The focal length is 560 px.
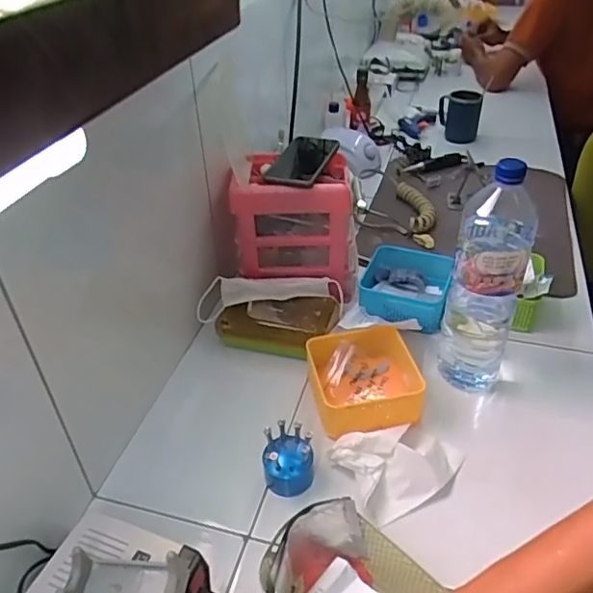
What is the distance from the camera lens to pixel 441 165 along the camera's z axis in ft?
4.214

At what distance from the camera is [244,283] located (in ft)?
2.818

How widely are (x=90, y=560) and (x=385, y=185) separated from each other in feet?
3.096

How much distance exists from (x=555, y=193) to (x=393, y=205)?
0.414m

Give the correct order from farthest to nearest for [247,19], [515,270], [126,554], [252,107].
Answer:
[252,107] → [247,19] → [515,270] → [126,554]

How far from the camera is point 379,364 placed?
78.8 cm

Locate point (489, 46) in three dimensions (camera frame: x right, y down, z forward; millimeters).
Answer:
(731, -946, 2120)

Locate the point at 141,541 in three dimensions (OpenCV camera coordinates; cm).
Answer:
(-14.6, 22.9, 52.4)

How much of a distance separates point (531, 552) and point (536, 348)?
0.501 m

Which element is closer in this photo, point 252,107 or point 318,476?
point 318,476

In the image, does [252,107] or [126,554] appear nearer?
[126,554]

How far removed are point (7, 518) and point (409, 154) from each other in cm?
112.2

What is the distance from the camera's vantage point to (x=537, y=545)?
377 millimetres

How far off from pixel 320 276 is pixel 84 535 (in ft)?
1.666

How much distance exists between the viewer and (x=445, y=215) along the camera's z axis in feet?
3.728

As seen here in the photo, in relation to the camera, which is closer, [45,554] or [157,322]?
[45,554]

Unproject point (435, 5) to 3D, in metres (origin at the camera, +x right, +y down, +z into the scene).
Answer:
(0.498, -1.042, 2.003)

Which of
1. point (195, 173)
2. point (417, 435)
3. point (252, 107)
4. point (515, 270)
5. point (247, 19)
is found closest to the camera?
point (515, 270)

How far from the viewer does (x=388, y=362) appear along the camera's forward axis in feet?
2.578

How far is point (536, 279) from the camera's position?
850mm

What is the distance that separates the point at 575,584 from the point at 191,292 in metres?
0.653

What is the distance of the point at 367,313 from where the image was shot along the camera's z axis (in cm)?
87.7

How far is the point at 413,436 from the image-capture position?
27.64 inches
